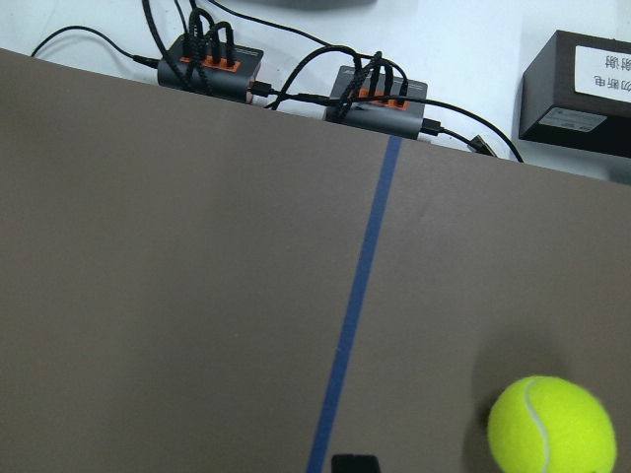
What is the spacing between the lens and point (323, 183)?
1.137 ft

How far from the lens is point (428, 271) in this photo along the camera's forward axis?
33.1 centimetres

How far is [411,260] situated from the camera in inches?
13.10

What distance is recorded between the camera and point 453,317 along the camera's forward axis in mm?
323

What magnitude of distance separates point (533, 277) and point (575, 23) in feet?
1.14

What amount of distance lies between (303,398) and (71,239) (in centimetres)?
20.3

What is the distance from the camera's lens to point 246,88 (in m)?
0.45

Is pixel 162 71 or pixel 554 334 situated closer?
pixel 554 334

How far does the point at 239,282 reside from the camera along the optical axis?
0.33 m

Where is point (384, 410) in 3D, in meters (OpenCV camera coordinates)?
(0.046, 0.119, 0.307)

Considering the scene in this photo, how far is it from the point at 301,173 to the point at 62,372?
21.8 centimetres

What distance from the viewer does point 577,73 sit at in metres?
0.41

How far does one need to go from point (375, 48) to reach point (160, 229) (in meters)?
0.31

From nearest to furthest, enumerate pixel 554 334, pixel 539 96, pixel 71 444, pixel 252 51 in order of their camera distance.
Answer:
pixel 71 444 < pixel 554 334 < pixel 539 96 < pixel 252 51

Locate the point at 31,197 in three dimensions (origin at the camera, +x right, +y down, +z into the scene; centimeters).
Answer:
(-21.3, -2.8, 34.0)

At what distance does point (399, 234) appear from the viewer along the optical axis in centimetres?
33.8

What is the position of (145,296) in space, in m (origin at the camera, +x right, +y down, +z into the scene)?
(-0.121, 0.044, 0.324)

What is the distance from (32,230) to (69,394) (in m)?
0.12

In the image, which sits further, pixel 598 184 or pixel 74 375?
pixel 598 184

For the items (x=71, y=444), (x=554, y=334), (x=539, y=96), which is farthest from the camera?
(x=539, y=96)

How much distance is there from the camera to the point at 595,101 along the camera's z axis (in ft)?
1.34

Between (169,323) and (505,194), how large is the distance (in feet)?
0.87
